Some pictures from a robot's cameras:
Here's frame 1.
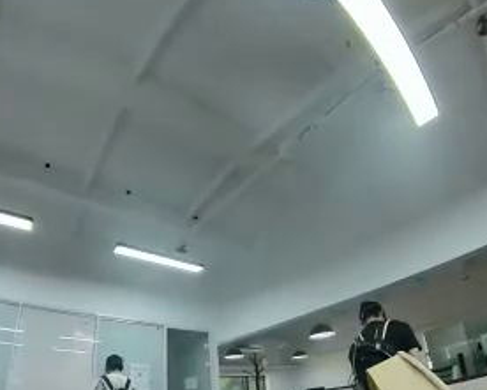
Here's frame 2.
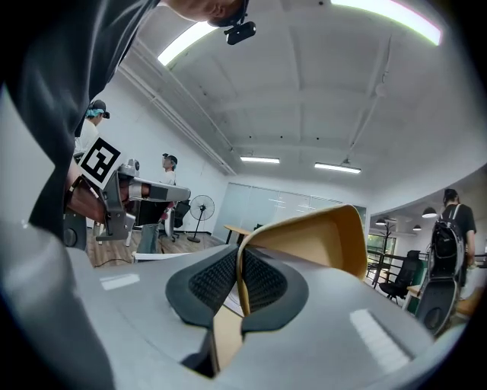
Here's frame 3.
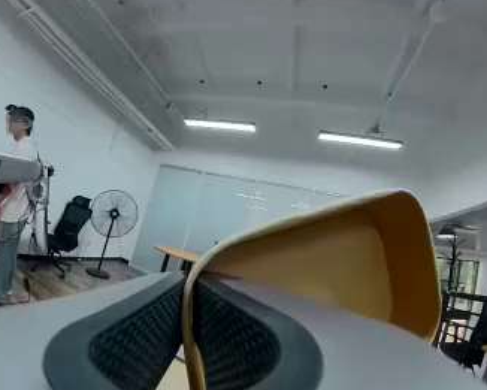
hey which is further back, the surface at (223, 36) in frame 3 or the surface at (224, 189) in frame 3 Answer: surface at (224, 189) in frame 3
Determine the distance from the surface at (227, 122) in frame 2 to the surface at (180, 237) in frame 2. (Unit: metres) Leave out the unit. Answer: 3.95
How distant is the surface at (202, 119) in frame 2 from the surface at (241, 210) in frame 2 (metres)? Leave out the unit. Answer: 3.44
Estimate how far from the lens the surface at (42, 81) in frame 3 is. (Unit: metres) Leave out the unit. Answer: 2.11
